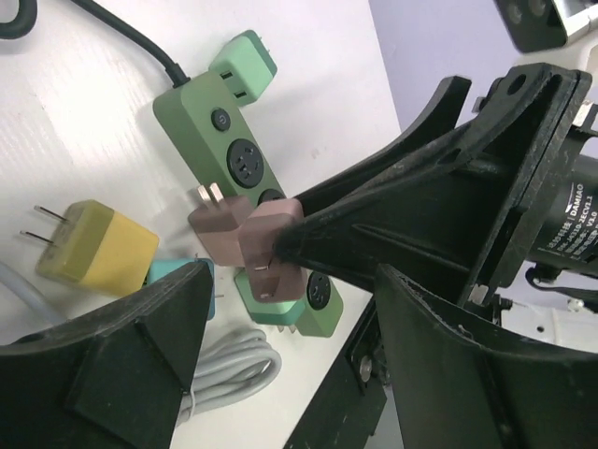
* **the green power strip at (198, 112) breadth:** 0.052 metres
* **depth to the yellow plug:** 0.180 metres
* **the green power strip at (198, 112) measured length:** 0.082 metres
* **depth to the green power strip at (198, 112):** 0.236 metres
